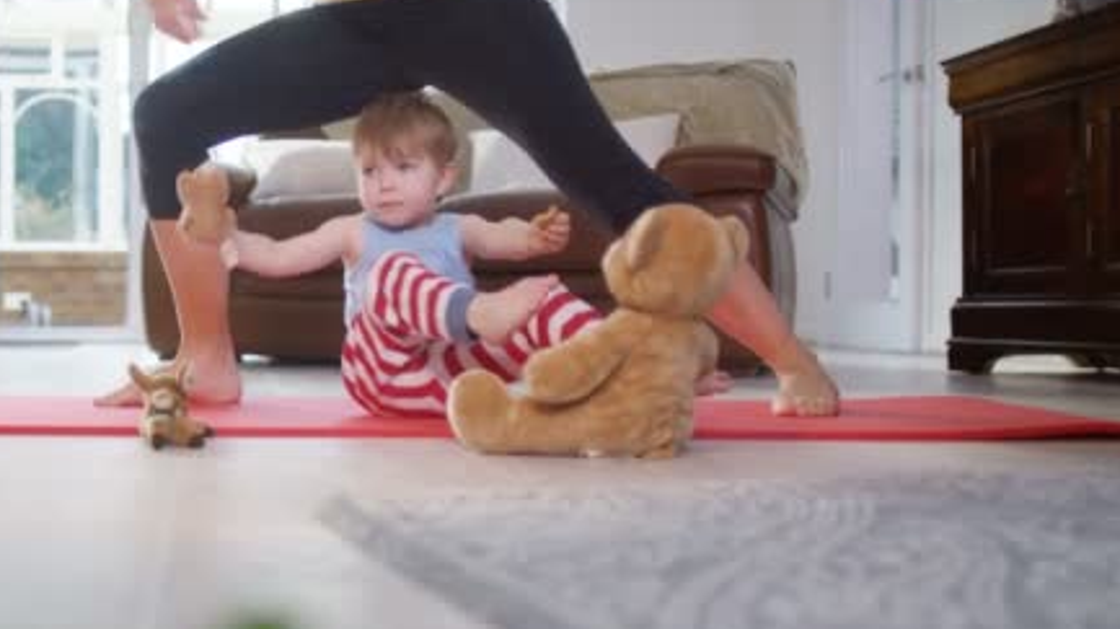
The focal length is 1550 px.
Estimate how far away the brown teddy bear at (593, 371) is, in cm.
178.9
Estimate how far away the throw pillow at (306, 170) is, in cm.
440.6
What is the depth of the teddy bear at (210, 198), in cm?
224.6
